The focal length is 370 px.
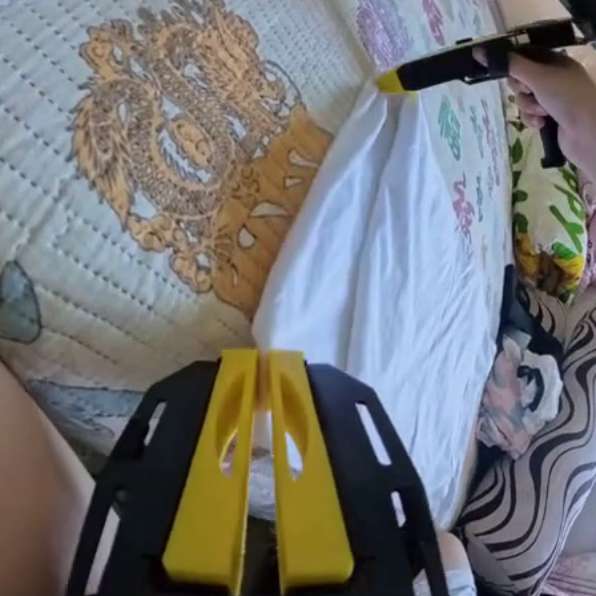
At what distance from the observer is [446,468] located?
42.5 cm

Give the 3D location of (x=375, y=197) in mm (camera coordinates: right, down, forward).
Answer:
(54, -70, 254)

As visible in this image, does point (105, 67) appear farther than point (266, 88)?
No

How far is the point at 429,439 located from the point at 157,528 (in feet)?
1.214

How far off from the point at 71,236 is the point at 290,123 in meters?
0.131

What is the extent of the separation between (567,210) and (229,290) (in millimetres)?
1122

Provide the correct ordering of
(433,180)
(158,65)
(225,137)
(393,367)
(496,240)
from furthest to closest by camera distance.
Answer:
(496,240) → (433,180) → (393,367) → (225,137) → (158,65)

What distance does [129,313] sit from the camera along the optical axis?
120mm

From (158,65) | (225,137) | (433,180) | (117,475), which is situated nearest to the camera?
(117,475)

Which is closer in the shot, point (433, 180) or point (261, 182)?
point (261, 182)

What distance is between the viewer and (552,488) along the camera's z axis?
57.6cm

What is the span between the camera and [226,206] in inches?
6.07

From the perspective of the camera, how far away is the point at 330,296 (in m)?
0.213

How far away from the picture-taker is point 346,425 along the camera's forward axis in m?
0.088

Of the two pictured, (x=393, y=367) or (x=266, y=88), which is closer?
(x=266, y=88)

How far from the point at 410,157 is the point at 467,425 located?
0.447 meters

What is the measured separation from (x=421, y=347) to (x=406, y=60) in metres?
0.275

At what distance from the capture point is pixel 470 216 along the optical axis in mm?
472

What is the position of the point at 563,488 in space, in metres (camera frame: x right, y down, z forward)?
(0.548, 0.361, 0.581)

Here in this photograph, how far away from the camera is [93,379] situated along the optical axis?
114mm

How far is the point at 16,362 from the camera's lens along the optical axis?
95mm

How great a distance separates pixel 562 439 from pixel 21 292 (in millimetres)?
883

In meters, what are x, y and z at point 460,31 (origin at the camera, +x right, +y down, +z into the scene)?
(0.308, -0.499, 0.567)
